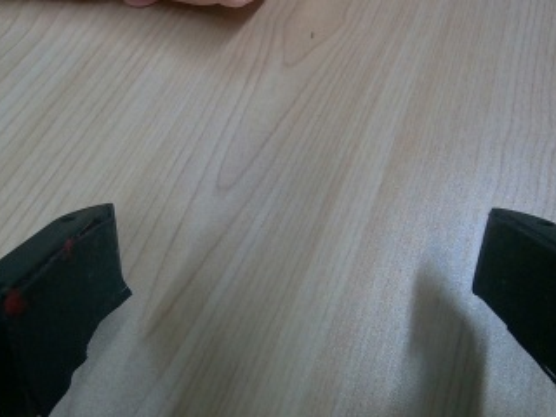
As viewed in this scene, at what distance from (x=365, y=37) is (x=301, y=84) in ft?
0.116

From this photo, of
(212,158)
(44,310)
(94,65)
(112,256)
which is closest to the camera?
(44,310)

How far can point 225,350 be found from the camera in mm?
102

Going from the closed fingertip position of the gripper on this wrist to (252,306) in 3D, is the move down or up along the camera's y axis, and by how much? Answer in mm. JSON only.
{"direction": "down", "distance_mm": 20}

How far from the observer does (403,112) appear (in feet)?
0.441

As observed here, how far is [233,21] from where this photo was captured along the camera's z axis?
15.9 cm

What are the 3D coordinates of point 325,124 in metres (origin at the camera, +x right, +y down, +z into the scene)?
(0.017, -0.030, 0.134)

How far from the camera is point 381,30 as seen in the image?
0.502 feet

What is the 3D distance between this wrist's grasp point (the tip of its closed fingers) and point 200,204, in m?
0.032

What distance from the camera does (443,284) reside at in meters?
0.107

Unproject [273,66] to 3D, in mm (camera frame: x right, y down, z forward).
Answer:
(-2, -55, 147)

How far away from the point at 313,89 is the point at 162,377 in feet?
0.355

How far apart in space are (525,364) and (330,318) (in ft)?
0.163

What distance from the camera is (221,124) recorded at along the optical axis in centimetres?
13.5

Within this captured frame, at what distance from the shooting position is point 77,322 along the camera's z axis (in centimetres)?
7.3

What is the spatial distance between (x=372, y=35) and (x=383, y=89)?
0.029 metres

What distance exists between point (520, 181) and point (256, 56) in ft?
0.339

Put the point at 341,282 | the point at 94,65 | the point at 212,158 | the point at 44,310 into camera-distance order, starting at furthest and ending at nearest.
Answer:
the point at 94,65 > the point at 212,158 > the point at 341,282 > the point at 44,310

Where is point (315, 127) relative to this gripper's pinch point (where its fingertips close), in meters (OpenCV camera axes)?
(0.008, -0.036, 0.019)

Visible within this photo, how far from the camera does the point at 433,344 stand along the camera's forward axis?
0.101 meters

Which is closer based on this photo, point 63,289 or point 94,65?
point 63,289

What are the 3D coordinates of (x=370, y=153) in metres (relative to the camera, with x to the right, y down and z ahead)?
(0.031, -0.018, 0.127)

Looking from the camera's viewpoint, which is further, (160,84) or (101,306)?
(160,84)

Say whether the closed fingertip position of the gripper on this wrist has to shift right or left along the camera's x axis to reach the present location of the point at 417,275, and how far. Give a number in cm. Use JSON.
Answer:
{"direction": "right", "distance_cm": 3.5}

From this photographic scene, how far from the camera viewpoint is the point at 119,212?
12.1 centimetres

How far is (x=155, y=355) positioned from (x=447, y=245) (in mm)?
89

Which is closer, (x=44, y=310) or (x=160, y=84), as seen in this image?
(x=44, y=310)
